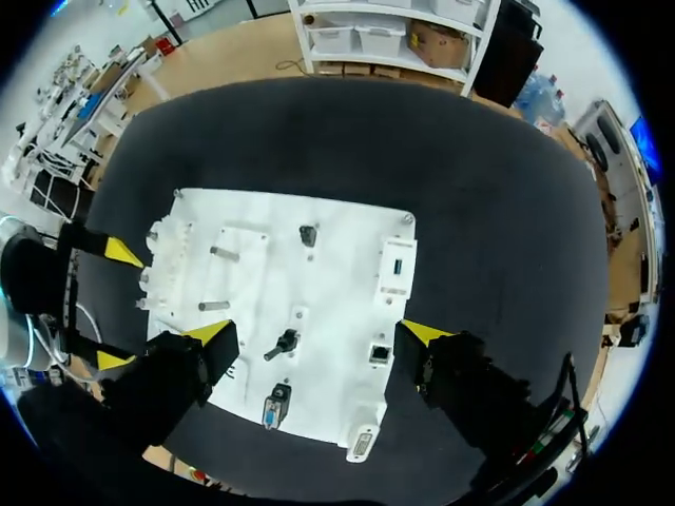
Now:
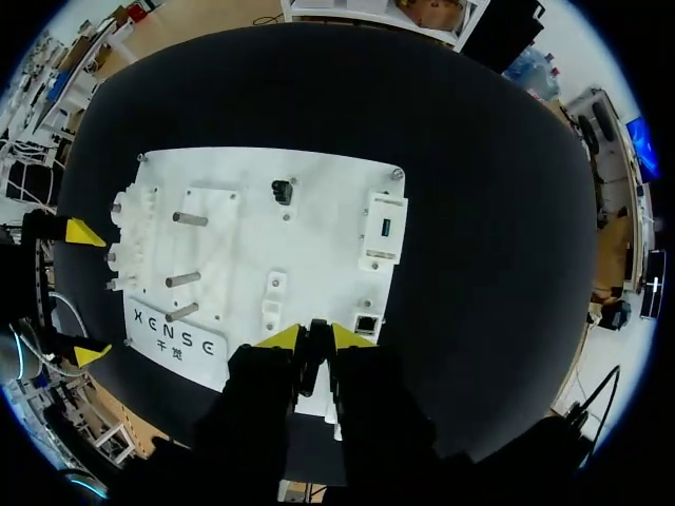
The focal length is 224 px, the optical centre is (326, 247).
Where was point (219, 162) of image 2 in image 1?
[251, 206]
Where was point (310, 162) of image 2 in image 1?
[332, 210]
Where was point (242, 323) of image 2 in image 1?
[265, 350]
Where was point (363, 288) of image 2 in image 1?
[377, 321]
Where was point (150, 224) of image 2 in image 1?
[183, 254]
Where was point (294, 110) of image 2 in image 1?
[318, 161]
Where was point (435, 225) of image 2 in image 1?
[443, 263]
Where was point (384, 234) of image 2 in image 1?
[396, 273]
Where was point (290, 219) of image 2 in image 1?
[313, 260]
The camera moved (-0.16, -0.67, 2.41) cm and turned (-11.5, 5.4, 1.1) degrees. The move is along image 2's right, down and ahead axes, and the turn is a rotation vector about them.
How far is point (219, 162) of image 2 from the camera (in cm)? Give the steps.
Same point in image 1: (251, 206)
Lens distortion: too large to triangulate
Estimated depth ≈ 18.3 cm
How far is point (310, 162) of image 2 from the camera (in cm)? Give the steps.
Same point in image 1: (332, 210)
Lens distortion: small
With the camera's turn undone = (332, 210) rotated by (11.5, -5.4, -1.1) degrees = (309, 161)
Shift in x = 309 − 310 = -1 px, too small to triangulate
Estimated depth ≈ 18.0 cm
